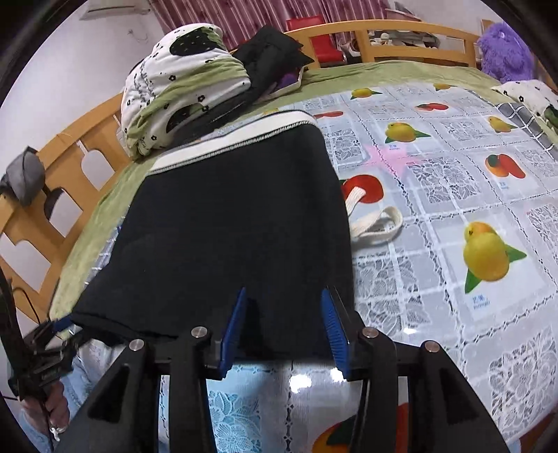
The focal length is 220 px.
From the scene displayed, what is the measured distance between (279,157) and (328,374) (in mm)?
191

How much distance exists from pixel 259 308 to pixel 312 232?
2.50 inches

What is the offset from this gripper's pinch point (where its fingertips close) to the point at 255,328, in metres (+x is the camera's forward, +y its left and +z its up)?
(0.002, 0.019, -0.023)

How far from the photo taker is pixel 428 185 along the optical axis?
0.196m

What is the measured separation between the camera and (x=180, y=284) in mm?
157

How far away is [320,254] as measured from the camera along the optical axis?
5.63 inches

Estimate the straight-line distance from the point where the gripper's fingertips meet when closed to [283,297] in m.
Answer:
0.009

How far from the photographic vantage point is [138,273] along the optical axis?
0.571 ft

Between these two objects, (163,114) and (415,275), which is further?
(163,114)

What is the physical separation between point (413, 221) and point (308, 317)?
0.135m

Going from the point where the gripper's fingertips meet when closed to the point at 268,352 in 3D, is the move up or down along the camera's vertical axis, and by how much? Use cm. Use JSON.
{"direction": "down", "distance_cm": 3.8}

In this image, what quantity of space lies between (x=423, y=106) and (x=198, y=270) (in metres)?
0.496

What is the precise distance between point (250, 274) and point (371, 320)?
0.094m

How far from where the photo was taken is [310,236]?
151 mm

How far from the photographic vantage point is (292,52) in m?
0.562

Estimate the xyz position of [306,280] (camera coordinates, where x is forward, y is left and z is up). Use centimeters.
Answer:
(13.8, -1.5, -2.8)

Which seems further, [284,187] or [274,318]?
[284,187]

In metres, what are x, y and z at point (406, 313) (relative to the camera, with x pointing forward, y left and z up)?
(0.131, -0.090, -0.056)

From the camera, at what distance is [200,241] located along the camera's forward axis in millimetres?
179

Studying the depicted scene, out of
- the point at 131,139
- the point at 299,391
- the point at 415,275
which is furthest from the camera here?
the point at 131,139

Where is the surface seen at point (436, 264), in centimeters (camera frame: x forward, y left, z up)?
(14.4, -12.6, -2.2)

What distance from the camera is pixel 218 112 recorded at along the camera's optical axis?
0.584 meters

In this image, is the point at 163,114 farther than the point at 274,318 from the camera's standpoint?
Yes

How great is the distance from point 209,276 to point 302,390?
0.358 ft

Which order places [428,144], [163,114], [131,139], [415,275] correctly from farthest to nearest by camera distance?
1. [131,139]
2. [163,114]
3. [428,144]
4. [415,275]

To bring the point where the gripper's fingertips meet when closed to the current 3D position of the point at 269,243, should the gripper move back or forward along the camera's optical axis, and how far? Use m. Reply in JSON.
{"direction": "forward", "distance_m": 0.030}

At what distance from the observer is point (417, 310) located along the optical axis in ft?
0.423
